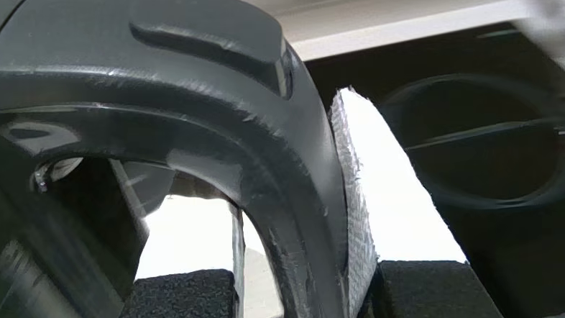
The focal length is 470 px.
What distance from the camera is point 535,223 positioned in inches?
17.21

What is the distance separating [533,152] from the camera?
49.3 centimetres

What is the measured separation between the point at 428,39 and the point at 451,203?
26.9cm

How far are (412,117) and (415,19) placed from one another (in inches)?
7.66

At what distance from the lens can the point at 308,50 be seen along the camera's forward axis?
0.638 meters

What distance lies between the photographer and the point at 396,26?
2.151 ft

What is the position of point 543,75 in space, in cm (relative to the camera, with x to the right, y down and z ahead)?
(30.3, -9.8, 57.1)

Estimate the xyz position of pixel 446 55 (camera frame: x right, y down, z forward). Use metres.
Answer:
(0.205, -0.131, 0.609)

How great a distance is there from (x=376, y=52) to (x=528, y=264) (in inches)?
12.57

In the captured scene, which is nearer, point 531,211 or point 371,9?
point 531,211

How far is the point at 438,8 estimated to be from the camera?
25.98 inches

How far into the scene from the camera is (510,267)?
0.409 meters

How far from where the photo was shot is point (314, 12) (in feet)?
2.087

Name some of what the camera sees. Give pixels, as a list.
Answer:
- loop handle [286,173]

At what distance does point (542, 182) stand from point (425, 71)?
191 mm

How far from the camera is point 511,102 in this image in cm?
54.4
